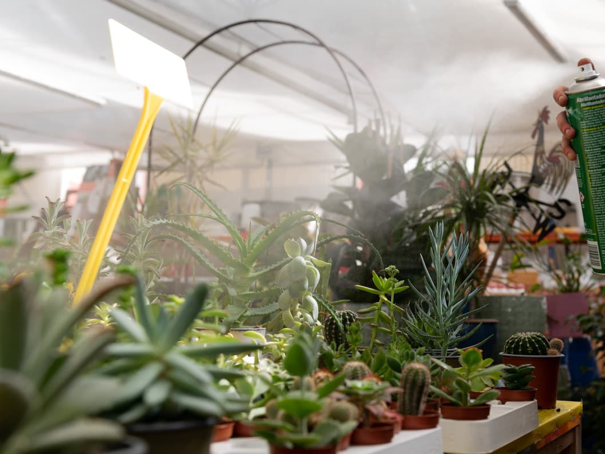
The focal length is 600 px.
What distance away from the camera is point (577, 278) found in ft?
9.51

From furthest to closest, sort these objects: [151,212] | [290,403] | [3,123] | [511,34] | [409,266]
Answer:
[3,123] > [511,34] > [151,212] > [409,266] > [290,403]

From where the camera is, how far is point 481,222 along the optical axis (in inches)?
78.3

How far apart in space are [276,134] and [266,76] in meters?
3.24

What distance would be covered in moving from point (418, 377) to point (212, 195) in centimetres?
581

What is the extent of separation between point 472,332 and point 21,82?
6.54 m

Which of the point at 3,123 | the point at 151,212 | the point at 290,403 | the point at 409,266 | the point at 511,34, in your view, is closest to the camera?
the point at 290,403

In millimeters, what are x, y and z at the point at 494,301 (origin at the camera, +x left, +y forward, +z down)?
(-585, 1814, 227)

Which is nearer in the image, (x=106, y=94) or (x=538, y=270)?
(x=538, y=270)

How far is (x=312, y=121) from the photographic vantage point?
26.8 ft

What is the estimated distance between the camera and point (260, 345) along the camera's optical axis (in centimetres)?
49

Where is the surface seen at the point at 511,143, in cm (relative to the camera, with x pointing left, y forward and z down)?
(-130, 371, -52)

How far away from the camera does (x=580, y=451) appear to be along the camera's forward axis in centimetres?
105

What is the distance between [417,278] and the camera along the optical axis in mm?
1336

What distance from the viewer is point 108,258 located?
0.89m

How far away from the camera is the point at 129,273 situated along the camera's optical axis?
1.58ft

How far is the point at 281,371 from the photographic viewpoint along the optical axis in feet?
2.29

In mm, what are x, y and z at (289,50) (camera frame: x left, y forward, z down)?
(126, 5746, -1690)

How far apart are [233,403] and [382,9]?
4628 mm

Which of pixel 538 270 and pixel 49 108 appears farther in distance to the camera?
pixel 49 108

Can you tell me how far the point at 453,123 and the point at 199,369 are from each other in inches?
235

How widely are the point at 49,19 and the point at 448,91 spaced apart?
363 cm

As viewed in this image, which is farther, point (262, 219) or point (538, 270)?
point (538, 270)
